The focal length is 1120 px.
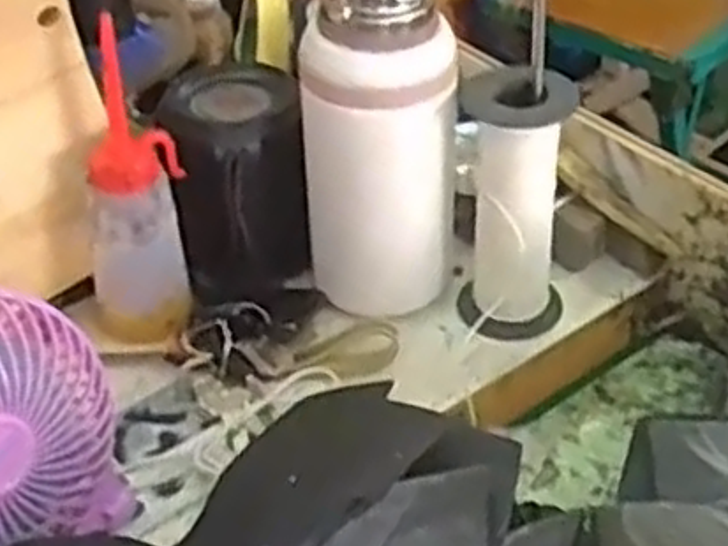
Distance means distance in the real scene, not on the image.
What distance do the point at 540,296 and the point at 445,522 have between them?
21.3cm

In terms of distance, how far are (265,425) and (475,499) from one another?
0.154m

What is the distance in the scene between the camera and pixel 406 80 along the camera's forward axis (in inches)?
21.88

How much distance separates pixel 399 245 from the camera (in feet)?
2.008

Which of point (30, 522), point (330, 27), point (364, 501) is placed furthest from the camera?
point (330, 27)

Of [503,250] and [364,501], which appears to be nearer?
[364,501]

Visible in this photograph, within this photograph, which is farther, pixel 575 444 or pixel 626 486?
pixel 575 444

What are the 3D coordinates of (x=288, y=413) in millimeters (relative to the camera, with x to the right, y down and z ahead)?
(-37, 69, 561)

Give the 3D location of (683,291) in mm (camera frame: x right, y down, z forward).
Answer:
(191, 11, 659)

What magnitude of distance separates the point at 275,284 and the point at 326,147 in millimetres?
93

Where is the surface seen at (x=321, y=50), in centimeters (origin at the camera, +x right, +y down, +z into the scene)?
(-2.1, -11.0, 54.9)

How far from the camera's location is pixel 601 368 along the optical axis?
652mm

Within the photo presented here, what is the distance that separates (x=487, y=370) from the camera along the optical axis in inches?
23.70

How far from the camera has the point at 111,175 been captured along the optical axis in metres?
0.576

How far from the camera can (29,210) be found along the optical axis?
0.593m

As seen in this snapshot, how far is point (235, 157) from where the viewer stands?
603 millimetres

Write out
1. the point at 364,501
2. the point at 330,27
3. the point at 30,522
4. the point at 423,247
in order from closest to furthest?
the point at 364,501 < the point at 30,522 < the point at 330,27 < the point at 423,247

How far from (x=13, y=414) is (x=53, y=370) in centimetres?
2.7

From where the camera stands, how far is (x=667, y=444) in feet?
1.613

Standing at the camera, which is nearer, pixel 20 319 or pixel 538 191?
pixel 20 319

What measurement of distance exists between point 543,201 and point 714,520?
0.199 m

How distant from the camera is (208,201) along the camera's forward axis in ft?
2.024

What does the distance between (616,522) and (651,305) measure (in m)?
0.212
